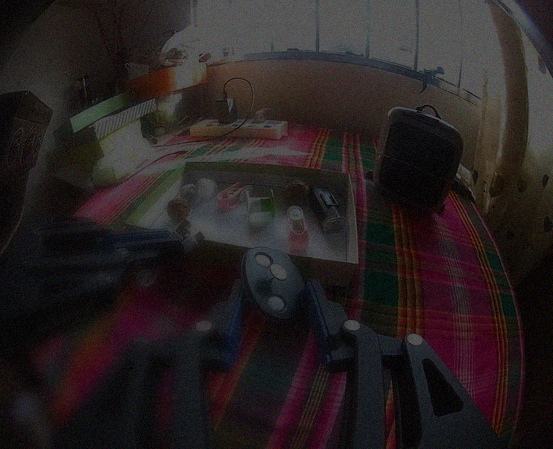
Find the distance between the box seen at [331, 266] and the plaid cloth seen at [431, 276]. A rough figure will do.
126 mm
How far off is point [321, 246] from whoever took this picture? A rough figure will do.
213 mm
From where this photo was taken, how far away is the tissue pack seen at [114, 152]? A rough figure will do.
333 mm
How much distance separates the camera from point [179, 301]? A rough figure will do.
172 mm
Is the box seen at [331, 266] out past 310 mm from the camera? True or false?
false
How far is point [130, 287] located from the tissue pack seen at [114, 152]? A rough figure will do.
334 mm
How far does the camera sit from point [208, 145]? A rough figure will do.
432 mm
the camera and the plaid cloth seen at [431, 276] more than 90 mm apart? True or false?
true
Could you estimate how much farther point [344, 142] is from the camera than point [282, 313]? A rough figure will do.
334 mm
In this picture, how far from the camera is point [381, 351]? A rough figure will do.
63 mm
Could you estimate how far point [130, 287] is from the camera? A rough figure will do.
179 mm
